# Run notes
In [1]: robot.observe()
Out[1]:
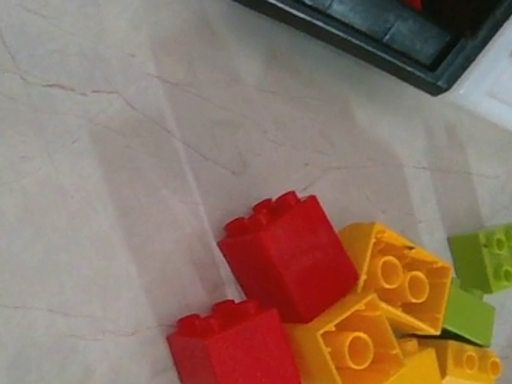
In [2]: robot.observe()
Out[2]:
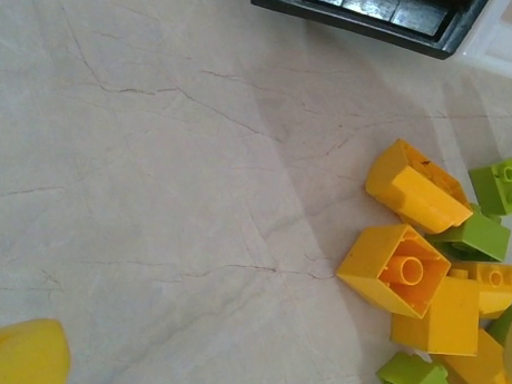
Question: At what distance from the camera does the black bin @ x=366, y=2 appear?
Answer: Roughly 215 mm

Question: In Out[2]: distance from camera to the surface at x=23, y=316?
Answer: Roughly 188 mm

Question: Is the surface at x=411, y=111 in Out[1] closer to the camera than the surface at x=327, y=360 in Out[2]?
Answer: Nope

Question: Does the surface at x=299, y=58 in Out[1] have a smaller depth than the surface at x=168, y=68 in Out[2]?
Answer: Nope

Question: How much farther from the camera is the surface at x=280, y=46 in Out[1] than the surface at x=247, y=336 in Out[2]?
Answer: 45 mm

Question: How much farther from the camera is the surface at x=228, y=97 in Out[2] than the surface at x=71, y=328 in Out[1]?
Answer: 42 mm

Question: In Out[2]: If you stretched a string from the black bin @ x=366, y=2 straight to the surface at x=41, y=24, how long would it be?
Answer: Roughly 156 mm

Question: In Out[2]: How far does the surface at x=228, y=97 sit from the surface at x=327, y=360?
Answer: Roughly 146 mm

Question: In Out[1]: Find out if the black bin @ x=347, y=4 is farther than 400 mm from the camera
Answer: Nope

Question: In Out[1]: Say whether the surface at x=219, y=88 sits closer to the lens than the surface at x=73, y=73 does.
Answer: Nope

